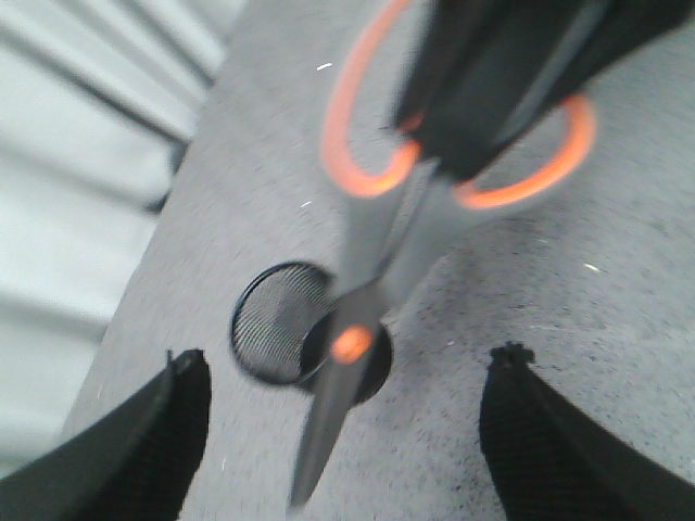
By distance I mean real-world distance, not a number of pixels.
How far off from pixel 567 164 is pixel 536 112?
3.0 centimetres

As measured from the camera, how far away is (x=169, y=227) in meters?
0.587

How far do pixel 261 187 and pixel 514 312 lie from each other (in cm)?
28.9

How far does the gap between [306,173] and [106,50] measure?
233mm

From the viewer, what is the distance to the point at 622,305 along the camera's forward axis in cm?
36.4

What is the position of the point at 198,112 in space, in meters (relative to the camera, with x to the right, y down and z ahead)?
(-0.186, -0.157, 0.666)

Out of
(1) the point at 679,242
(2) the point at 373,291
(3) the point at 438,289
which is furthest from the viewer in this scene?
(3) the point at 438,289

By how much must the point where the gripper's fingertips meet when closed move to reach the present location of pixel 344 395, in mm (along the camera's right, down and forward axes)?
(-1, 21, 67)

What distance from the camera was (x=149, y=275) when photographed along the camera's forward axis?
568mm

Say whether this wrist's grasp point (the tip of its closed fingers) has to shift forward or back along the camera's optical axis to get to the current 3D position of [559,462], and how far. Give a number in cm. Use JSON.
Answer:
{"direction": "back", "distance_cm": 3.7}

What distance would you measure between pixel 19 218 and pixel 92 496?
0.472 metres

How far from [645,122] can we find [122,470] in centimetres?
44.3

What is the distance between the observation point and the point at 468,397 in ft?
1.238

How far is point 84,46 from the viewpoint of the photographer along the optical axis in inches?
20.57

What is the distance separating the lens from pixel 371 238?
0.177 m

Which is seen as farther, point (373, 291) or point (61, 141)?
point (61, 141)

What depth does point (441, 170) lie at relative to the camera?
155mm

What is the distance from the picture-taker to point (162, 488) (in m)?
0.088

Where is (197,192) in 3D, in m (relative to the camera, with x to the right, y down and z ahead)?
(-0.167, -0.051, 0.593)

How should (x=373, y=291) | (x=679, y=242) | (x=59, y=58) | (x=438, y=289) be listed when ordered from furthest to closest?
(x=59, y=58), (x=438, y=289), (x=679, y=242), (x=373, y=291)

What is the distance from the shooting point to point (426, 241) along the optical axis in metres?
0.169

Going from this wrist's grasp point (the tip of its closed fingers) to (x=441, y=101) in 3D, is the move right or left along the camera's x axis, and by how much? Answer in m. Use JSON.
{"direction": "right", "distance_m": 0.026}

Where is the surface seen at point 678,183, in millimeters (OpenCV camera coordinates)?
(234, -39, 384)

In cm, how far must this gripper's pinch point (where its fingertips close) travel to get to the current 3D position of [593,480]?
5.6

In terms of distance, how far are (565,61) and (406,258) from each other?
0.243 ft

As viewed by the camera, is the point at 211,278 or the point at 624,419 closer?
the point at 624,419

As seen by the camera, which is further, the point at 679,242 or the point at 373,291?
the point at 679,242
